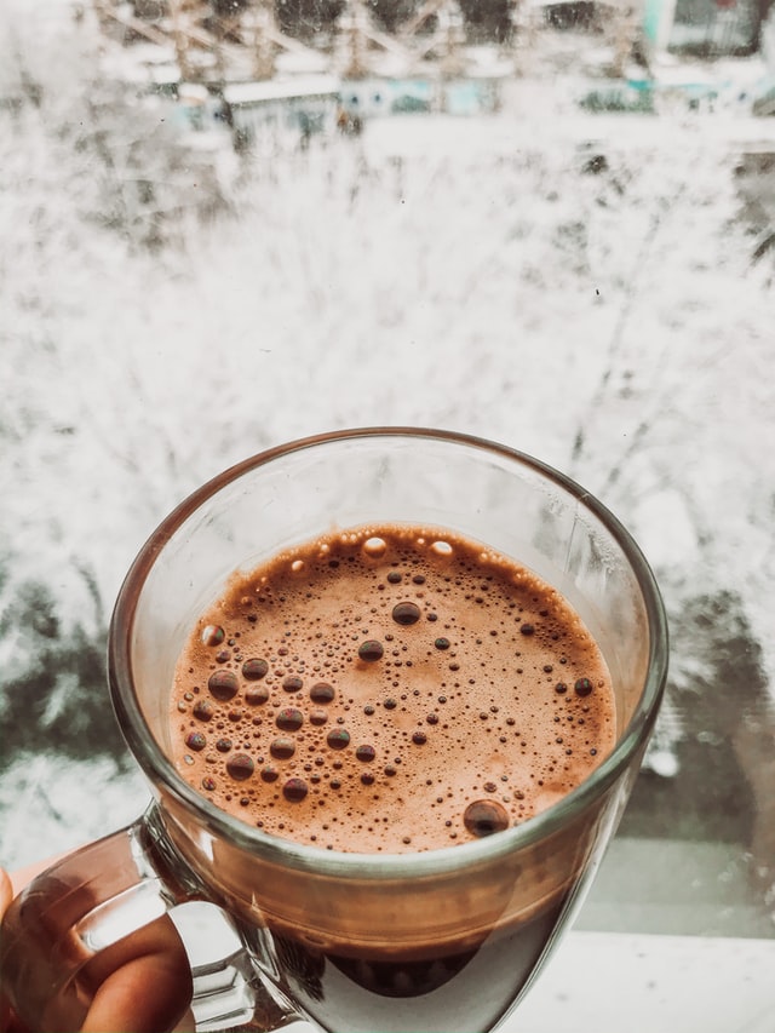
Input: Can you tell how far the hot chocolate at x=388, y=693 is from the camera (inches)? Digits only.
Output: 10.4
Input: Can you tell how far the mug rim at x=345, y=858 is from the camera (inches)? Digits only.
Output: 8.2
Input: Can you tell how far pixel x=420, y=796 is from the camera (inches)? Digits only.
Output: 9.8
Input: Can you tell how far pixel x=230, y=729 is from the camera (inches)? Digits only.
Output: 10.3
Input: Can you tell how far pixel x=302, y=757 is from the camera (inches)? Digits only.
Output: 10.0
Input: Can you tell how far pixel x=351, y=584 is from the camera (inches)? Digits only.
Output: 11.4
